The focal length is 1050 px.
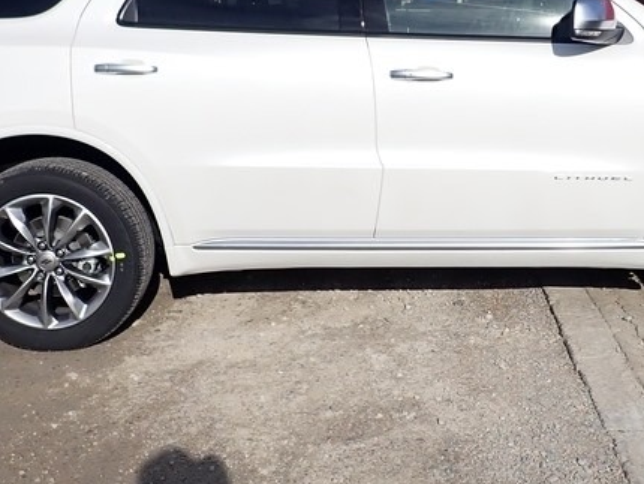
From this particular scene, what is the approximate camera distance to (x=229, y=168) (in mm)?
4267

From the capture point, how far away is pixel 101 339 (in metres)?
4.50

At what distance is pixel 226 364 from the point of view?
4322 mm

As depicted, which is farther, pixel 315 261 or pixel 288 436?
pixel 315 261

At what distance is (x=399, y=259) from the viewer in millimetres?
4457

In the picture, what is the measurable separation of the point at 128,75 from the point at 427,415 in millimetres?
1769

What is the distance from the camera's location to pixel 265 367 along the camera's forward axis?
4279 millimetres

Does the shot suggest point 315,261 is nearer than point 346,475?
No

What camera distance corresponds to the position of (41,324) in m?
4.47

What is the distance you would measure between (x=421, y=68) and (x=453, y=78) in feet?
0.44

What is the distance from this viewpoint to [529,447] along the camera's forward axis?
3581 mm

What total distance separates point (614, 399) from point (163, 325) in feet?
6.52

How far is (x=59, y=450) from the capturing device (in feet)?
12.2

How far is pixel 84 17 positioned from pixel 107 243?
0.93 meters

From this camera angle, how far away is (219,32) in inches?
168

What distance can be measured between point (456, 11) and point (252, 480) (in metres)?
2.02

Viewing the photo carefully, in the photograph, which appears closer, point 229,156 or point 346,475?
point 346,475

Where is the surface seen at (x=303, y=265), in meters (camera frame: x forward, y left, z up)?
(4.50, 0.08, -0.10)

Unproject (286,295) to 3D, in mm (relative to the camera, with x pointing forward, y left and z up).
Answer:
(5052, 162, -248)

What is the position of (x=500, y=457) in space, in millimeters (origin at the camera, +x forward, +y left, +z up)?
(3525, -592, -703)

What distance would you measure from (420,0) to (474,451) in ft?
6.00
